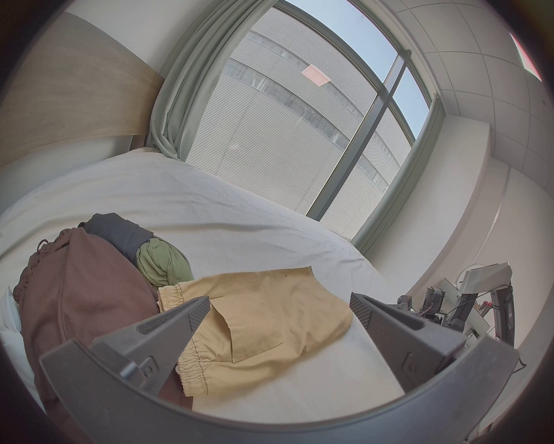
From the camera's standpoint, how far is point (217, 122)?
3.098ft

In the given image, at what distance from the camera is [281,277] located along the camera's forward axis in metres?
0.426

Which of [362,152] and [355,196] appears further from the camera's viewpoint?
[355,196]

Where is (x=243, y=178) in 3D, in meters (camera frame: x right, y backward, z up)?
(-0.281, -1.223, 0.368)

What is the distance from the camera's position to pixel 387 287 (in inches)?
33.37

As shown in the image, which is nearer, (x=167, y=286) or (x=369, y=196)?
(x=167, y=286)

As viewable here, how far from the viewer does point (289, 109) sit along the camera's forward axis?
1046mm

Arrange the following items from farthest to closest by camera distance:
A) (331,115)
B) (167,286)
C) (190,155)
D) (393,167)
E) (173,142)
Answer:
(393,167) > (331,115) > (190,155) > (173,142) > (167,286)

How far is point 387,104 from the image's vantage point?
3.475 feet

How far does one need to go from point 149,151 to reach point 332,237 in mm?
1466

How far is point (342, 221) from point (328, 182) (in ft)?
1.642

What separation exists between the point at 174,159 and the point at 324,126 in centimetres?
126.5

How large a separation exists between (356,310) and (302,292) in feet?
1.195

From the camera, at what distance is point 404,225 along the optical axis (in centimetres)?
157.9

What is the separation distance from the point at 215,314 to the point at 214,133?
118.3 cm

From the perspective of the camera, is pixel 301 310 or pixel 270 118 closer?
pixel 301 310

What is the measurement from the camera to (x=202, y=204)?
0.557 m

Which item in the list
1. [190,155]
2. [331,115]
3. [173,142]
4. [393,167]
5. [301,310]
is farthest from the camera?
[393,167]

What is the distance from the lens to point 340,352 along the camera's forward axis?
281mm

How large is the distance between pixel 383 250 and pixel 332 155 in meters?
1.405

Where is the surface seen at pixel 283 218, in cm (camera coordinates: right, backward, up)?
(4.0, -96.4, 2.2)

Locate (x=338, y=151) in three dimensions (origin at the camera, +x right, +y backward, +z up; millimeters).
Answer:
(612, -1351, 710)

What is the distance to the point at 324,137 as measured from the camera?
1244 mm
